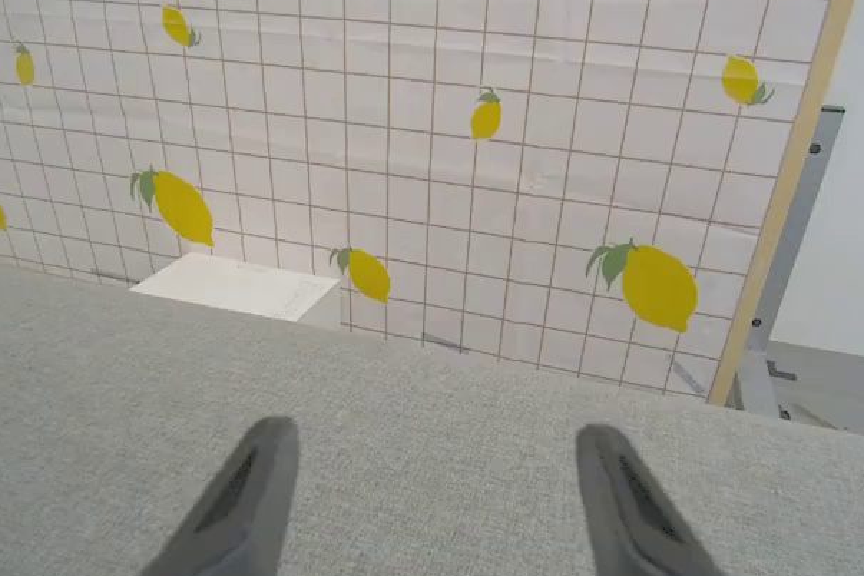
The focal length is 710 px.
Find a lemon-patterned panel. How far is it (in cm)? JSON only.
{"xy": [354, 78], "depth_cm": 74.6}
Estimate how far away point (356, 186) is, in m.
0.809
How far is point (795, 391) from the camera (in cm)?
93.1
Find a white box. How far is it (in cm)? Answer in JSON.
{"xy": [238, 287], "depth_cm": 86.1}
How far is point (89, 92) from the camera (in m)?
0.860
